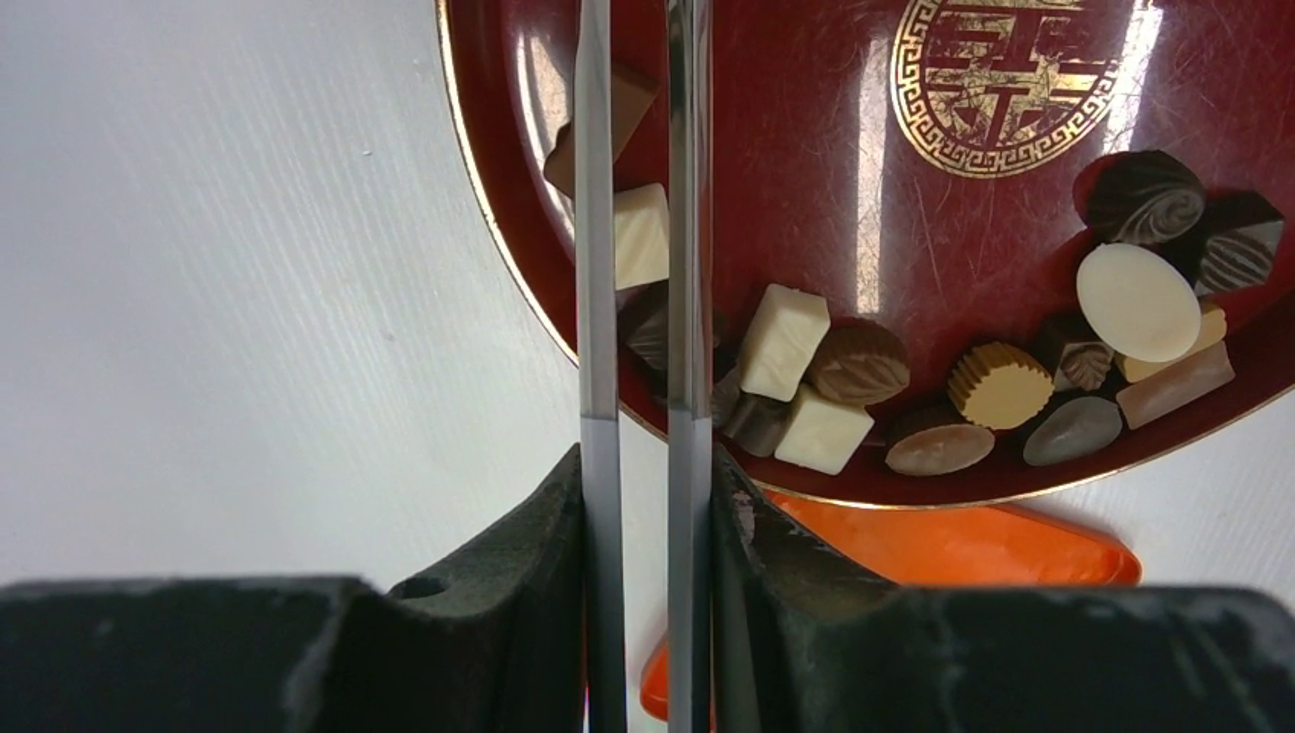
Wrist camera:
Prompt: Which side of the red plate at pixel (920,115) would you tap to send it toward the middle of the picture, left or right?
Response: right

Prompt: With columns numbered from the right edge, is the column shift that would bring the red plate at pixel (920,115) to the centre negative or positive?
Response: positive

